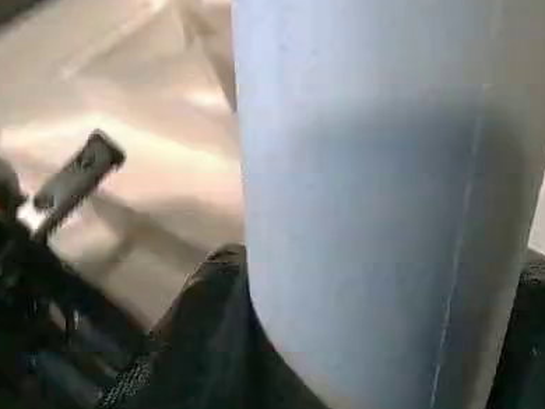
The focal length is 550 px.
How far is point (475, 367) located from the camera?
2.65 inches

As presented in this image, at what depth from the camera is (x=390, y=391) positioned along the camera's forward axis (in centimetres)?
6.6

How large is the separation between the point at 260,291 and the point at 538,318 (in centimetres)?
3.6

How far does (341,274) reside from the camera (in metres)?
0.06

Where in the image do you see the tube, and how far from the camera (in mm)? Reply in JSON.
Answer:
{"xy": [400, 92], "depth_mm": 50}

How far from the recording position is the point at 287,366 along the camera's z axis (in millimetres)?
71

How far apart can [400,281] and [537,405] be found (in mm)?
27

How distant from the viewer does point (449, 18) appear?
4.7 centimetres

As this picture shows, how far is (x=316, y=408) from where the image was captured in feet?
0.23

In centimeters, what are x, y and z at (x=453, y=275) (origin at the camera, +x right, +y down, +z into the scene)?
(2.0, 0.8, 5.9)

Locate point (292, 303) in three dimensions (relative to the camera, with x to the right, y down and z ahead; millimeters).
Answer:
(2, 12, 66)

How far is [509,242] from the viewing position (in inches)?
2.34

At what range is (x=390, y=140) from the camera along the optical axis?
52 millimetres
